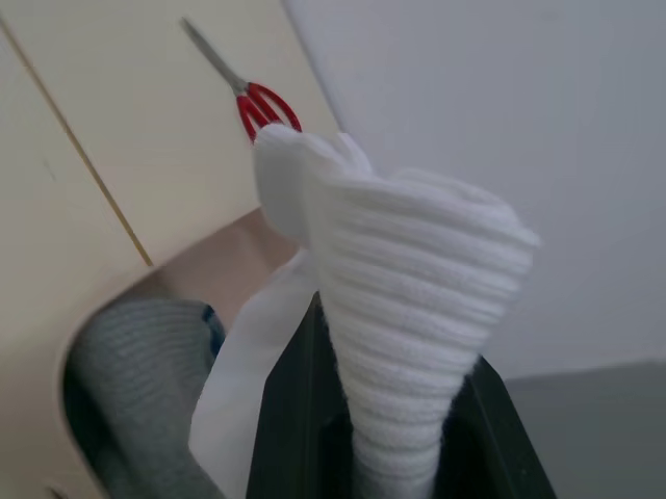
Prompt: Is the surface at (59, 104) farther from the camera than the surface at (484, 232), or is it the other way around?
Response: The surface at (59, 104).

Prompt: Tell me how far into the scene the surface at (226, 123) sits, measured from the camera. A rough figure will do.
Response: 0.38 m.

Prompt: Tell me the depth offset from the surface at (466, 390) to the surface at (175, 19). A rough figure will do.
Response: 0.30 m.

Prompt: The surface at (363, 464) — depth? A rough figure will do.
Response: 0.06 m.

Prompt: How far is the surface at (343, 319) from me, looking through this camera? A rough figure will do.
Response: 0.06 m.

